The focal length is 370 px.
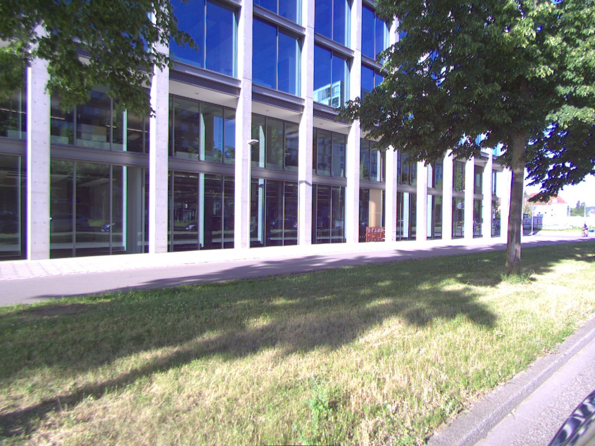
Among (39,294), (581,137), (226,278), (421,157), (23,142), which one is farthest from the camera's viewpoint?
(581,137)

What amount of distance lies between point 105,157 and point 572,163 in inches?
763

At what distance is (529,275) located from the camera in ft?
31.2

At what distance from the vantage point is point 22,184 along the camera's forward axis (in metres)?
12.8

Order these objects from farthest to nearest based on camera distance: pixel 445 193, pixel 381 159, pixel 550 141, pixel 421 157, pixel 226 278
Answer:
pixel 445 193 → pixel 381 159 → pixel 550 141 → pixel 421 157 → pixel 226 278

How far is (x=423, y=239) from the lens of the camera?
2515cm

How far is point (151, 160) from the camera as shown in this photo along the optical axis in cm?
1393

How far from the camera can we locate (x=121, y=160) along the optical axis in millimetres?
14601

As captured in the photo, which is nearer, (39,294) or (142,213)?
(39,294)

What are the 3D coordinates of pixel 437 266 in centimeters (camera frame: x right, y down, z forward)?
(425, 127, 1119)

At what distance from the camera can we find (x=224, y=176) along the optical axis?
58.5ft

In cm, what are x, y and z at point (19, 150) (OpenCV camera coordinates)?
(-943, -238, 1250)

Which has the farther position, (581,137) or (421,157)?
(581,137)

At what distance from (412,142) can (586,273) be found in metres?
5.55

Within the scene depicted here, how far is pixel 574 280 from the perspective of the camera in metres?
8.45

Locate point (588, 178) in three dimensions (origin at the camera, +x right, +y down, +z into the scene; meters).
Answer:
(13.78, -2.01, 17.47)

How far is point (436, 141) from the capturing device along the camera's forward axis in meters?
10.2

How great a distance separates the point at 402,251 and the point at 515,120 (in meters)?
8.74

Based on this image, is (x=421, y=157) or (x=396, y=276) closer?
(x=396, y=276)

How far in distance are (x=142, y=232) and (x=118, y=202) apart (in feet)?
4.83

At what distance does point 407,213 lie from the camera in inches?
1228

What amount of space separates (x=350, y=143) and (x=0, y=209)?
1621 cm

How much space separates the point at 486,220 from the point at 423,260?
24.3 meters
